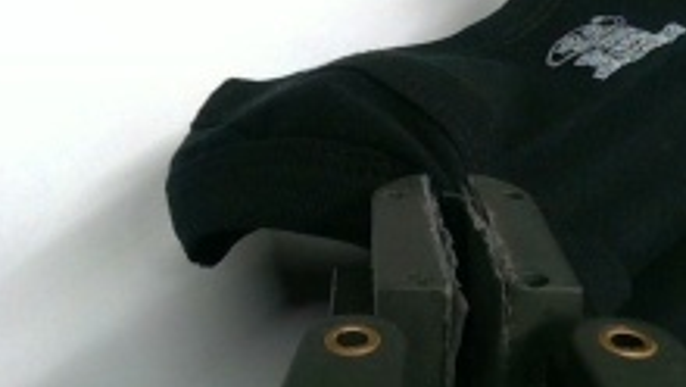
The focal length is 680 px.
depth from camera for the spot at 631,51
A. 6.7 inches B. 12.7 inches
Answer: A
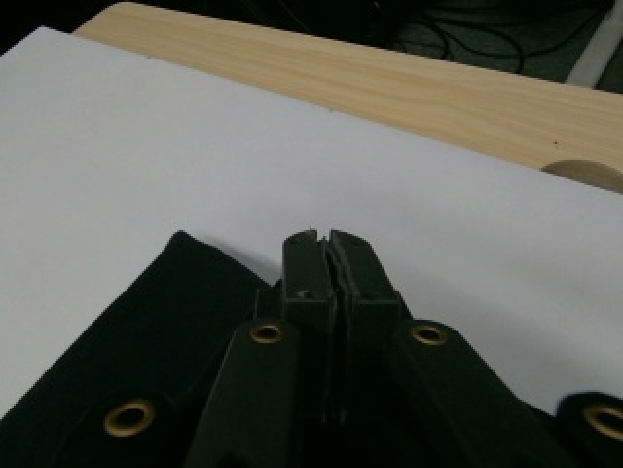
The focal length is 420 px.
depth from camera for the spot at 583,299
A. 2.0 inches B. 3.1 inches C. 4.7 inches D. 7.2 inches
Answer: D
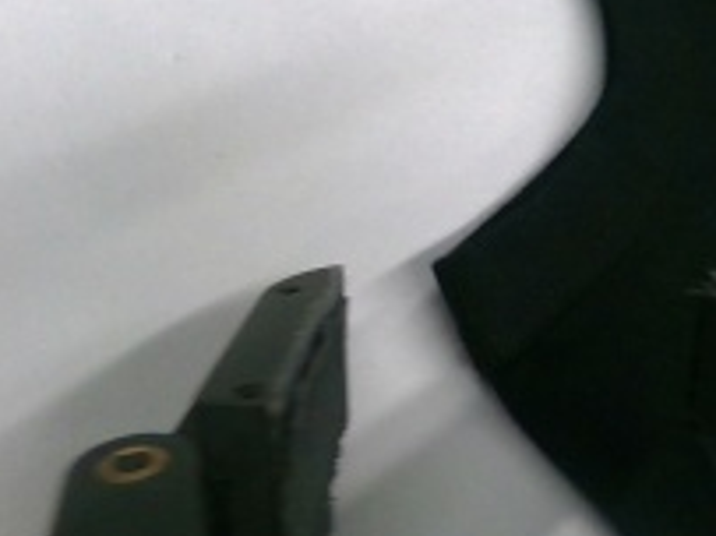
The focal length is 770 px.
depth from camera for the spot at 280,305
A. 7.1 inches B. 3.6 inches C. 1.8 inches
Answer: B
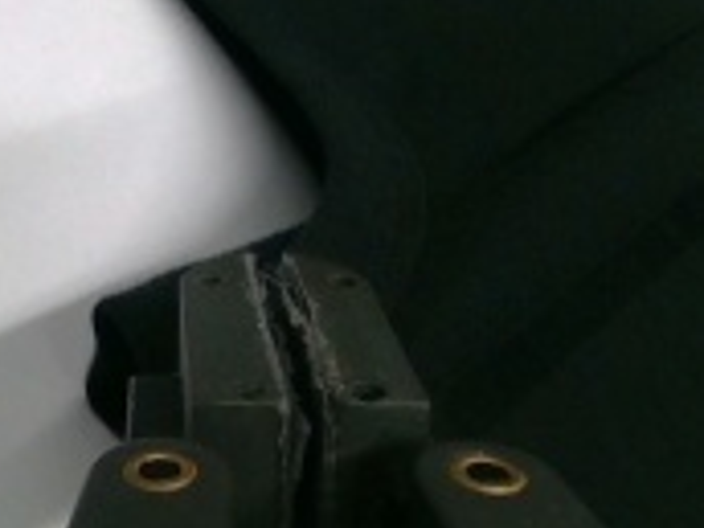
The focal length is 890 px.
depth from camera for the spot at 329,223
A. 11.3 inches B. 7.6 inches
Answer: B
